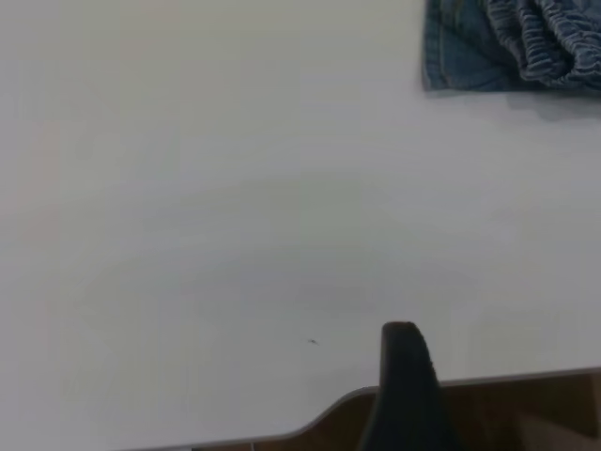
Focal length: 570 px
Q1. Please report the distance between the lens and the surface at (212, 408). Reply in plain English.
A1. Close to 36.5 cm.

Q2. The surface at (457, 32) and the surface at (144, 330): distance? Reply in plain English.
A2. Roughly 37.3 cm.

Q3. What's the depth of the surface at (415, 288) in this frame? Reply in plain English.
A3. The camera is 40.8 cm from the surface at (415, 288).

